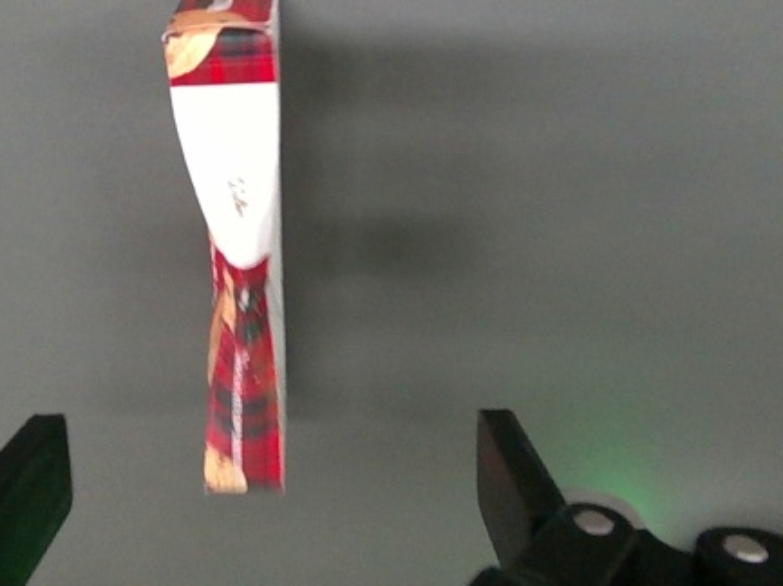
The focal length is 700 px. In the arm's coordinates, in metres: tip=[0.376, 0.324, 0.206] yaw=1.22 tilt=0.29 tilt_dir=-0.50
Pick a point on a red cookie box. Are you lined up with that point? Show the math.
Red cookie box: at (235, 236)
Where the gripper would land: (310, 113)
Gap right in the image ≈ -0.027 m
Gap up in the image ≈ -0.020 m
Image right, in the arm's axes = (cos(yaw), sin(yaw)) = (cos(1.22), sin(1.22)) = (0.344, 0.939)
Image up, in the arm's axes = (-sin(yaw), cos(yaw)) = (-0.939, 0.344)
Move = gap right × image right + gap up × image up = -0.027 × (0.344, 0.939) + (-0.020) × (-0.939, 0.344) = (0.009, -0.032) m
Target = tip + move = (0.376, 0.324) + (0.009, -0.032) = (0.385, 0.292) m
Length of the move = √(0.009² + (-0.032)²) = 0.033 m
Lined up (within 0.02 m)? 0.033 ≥ 0.02, so no
